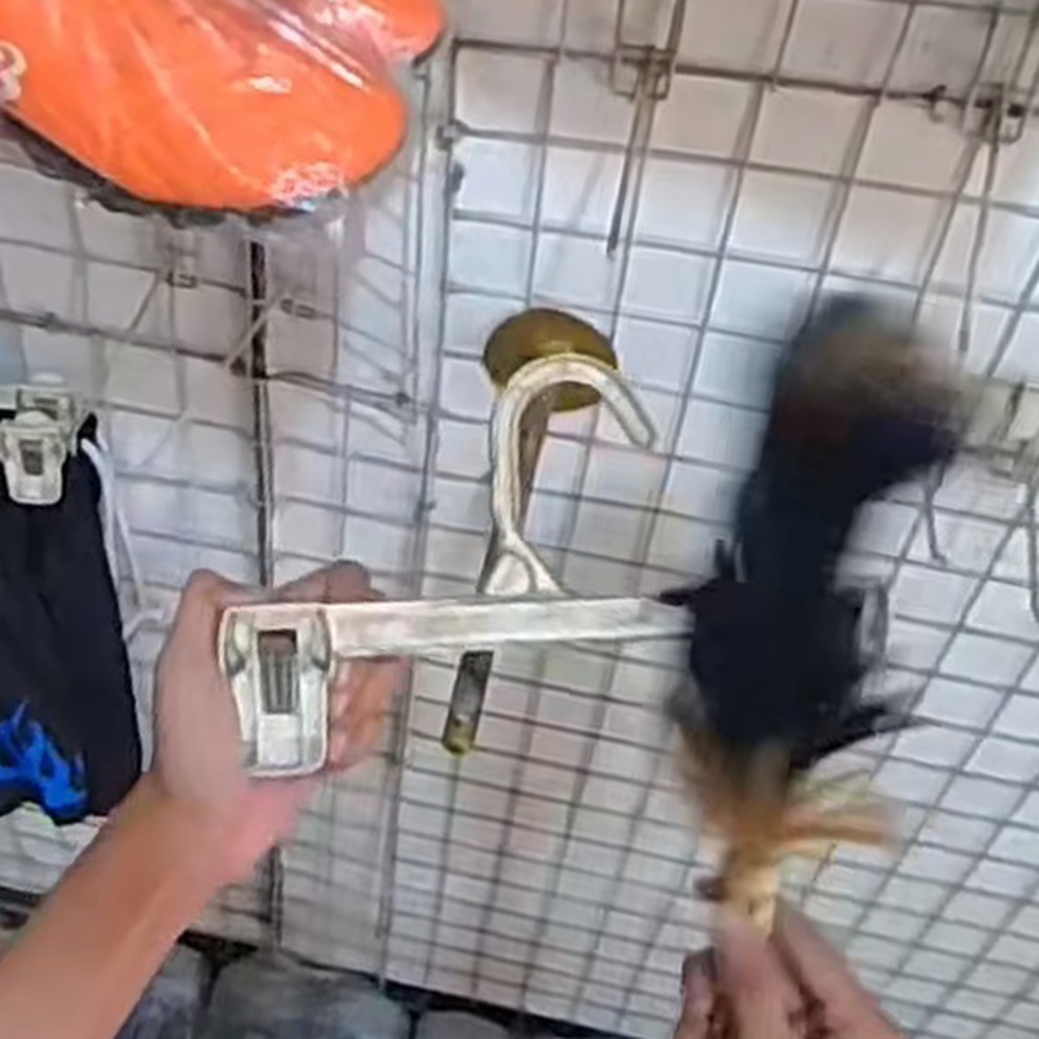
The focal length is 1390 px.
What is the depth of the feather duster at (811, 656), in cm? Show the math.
Opposite edges: (863, 294), (751, 924)
Actual size ~ 23.0 cm
Size in pixels = sqrt((863 - 751)**2 + (924 - 294)**2) = 640 px
Depth = focal length * actual size / size in pixels = 1390 * 23.0 / 640 = 50.0 cm
